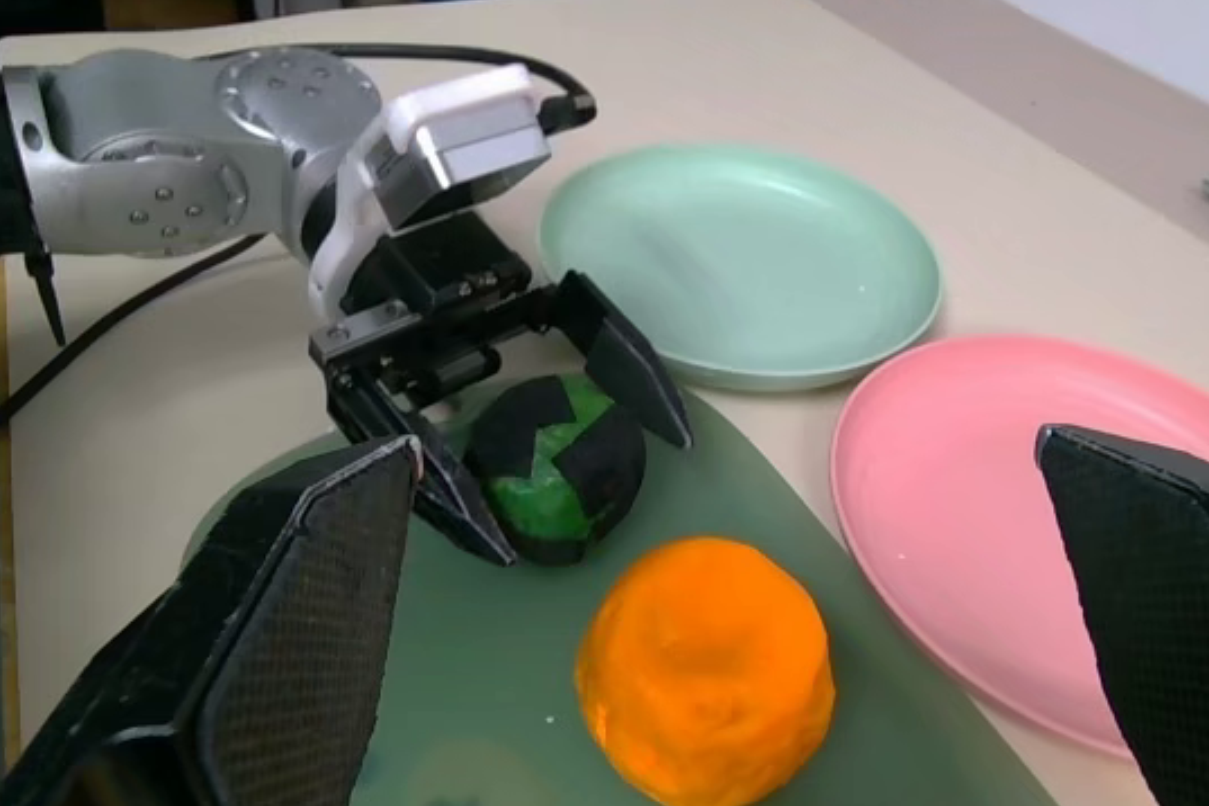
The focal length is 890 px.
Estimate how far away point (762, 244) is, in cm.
46.1
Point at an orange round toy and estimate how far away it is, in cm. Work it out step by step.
Position in the image: (701, 669)
Endpoints: (608, 597), (808, 758)
Span in the image = √((808 − 608)² + (758 − 597)²) = 257 px
Real span ≈ 6.7 cm
Depth = focal length × real span ÷ span in the image = 890 × 6.7 ÷ 257 = 23.2 cm
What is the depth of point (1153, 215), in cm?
52.6
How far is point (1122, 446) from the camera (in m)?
0.088
